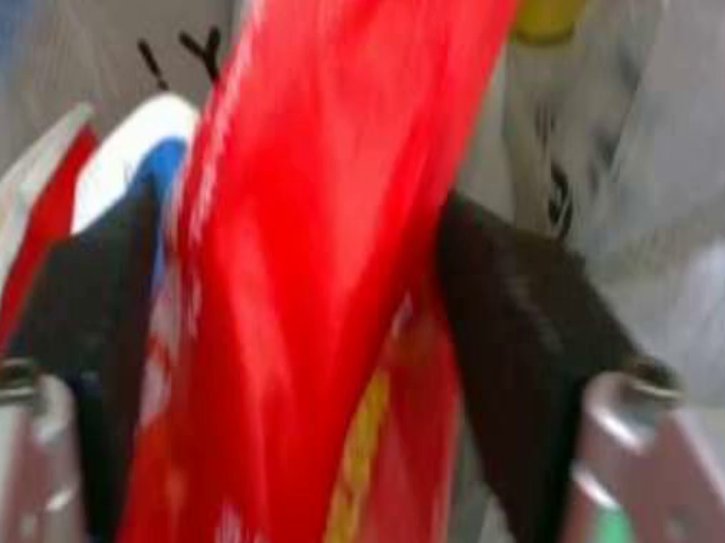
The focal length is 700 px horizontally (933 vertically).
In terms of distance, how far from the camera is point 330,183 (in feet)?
0.373

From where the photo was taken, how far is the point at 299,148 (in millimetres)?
112

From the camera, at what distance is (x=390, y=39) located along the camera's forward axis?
0.112 metres

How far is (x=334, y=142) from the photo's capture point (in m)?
0.112

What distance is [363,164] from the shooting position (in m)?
0.114

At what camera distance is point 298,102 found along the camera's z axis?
0.110 meters

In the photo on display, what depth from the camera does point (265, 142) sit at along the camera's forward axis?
0.111m

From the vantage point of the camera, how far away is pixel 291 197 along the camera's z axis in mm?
114
